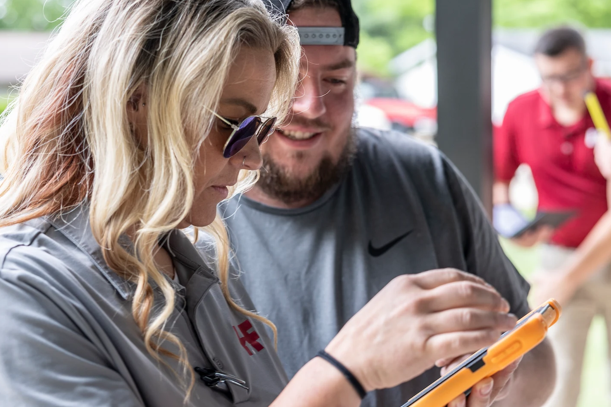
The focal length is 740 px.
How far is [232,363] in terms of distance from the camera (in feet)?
3.11

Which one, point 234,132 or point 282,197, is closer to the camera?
point 234,132

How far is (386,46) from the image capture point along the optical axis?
48.0ft

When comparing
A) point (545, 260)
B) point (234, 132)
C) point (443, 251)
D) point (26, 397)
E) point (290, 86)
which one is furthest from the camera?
point (545, 260)

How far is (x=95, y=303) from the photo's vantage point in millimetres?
780

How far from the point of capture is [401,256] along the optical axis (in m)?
1.31

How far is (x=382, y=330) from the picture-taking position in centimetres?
75

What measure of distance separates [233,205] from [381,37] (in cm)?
1362

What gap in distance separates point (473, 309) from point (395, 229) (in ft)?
1.82

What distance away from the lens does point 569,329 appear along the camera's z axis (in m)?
3.10

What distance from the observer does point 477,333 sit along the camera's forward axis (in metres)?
0.77

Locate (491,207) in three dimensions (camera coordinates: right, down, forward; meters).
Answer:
(0.54, 0.01, 2.11)

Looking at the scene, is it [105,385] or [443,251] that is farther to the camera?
[443,251]

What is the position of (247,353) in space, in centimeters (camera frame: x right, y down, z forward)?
(-8, 20, 99)

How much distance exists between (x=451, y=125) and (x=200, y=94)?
129 cm

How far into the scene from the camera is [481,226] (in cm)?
138

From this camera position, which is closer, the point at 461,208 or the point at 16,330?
the point at 16,330

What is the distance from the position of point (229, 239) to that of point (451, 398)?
1.93 ft

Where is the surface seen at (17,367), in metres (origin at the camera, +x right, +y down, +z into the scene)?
(-0.27, 0.15, 0.69)

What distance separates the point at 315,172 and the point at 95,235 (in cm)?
57

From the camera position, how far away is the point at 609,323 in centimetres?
319

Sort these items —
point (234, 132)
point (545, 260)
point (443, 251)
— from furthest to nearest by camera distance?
1. point (545, 260)
2. point (443, 251)
3. point (234, 132)

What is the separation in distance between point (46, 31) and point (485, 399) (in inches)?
371
